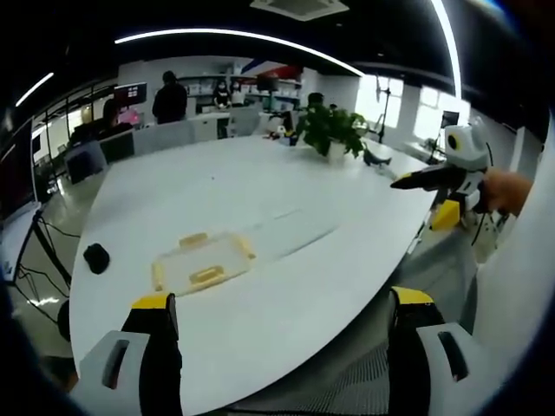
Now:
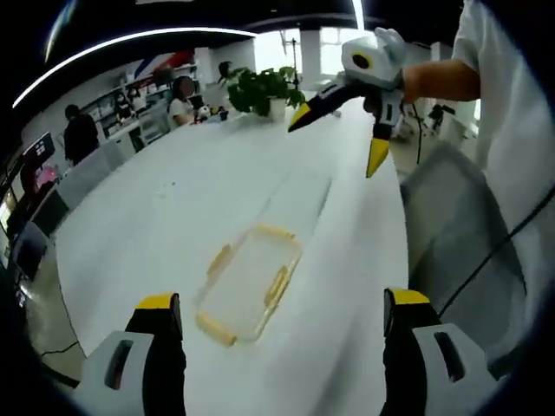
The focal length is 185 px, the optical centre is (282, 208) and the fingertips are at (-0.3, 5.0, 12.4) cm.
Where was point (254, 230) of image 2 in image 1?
[232, 237]
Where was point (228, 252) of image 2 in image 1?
[203, 239]
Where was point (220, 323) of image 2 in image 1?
[162, 275]
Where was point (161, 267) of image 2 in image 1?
[163, 225]
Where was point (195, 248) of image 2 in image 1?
[190, 226]
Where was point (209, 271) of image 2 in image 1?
[181, 241]
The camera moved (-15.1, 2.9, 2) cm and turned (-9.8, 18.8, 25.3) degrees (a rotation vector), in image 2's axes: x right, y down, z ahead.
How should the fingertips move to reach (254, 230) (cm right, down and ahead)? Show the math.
Match in image 1: (232, 237)
Lens distortion: small
Without the rotation = (232, 237) rotated by (9.8, -18.8, -25.3) degrees = (175, 243)
Parallax in x = 175 - 254 = -79 px
Pixels from centre = 175 - 282 = -107 px
Depth = (focal length * move right - pixels from centre * move ahead) / parallax = (185 * (-15.1) - (-107) * 2) / (-79) = (-2793.5 - (-214)) / (-79) = -2579.5 / (-79) = 32.7 cm
Right of the camera = (x - centre x) * depth / focal length = (254 - 282) * 32.7 / 185 = -4.9 cm
Down from the camera = (y - centre y) * depth / focal length = (230 - 208) * 32.7 / 185 = 3.9 cm
Offset = (right, down, depth) - fingertips = (-4.9, 3.9, 32.7) - (-0.3, 5.0, 12.4) = (-4.6, -1.1, 20.3) cm
Between the fingers? no
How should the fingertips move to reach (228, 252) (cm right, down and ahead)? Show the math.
Match in image 1: (203, 239)
Lens distortion: small
Without the rotation = (203, 239) rotated by (9.8, -18.8, -25.3) degrees = (142, 262)
Parallax in x = 142 - 228 = -86 px
Pixels from centre = 142 - 282 = -140 px
Depth = (focal length * move right - pixels from centre * move ahead) / parallax = (185 * (-15.1) - (-140) * 2) / (-86) = (-2793.5 - (-280)) / (-86) = -2513.5 / (-86) = 29.2 cm
Right of the camera ~ -9.0 cm
Down from the camera ~ 7.3 cm
Offset = (right, down, depth) - fingertips = (-9.0, 7.3, 29.2) - (-0.3, 5.0, 12.4) = (-8.7, 2.3, 16.8) cm
Between the fingers? no
